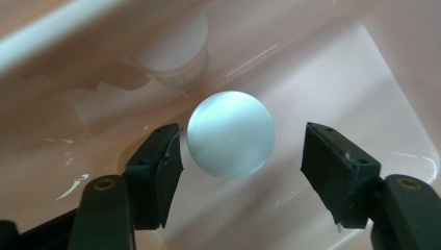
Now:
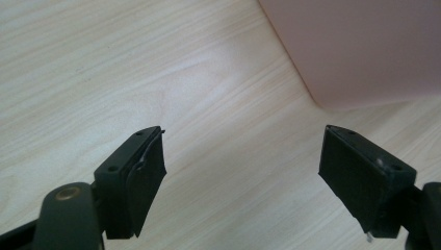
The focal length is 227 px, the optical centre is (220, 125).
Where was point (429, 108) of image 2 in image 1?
out of view
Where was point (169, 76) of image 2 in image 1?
out of view
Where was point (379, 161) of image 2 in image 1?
on the gripper
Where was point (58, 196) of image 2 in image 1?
on the gripper
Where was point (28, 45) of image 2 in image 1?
out of view
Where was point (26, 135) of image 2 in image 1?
out of view
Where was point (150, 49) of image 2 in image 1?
out of view
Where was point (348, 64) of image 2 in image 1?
out of view
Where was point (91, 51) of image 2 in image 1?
out of view
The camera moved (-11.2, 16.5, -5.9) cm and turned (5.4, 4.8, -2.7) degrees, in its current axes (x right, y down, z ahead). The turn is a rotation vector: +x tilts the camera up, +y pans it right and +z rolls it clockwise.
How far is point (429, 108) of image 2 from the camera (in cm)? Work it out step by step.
In image 1: out of view, so can't triangulate
Estimated depth ≈ 22.6 cm
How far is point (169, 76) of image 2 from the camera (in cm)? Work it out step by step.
In image 1: out of view, so can't triangulate
Estimated depth ≈ 18.5 cm
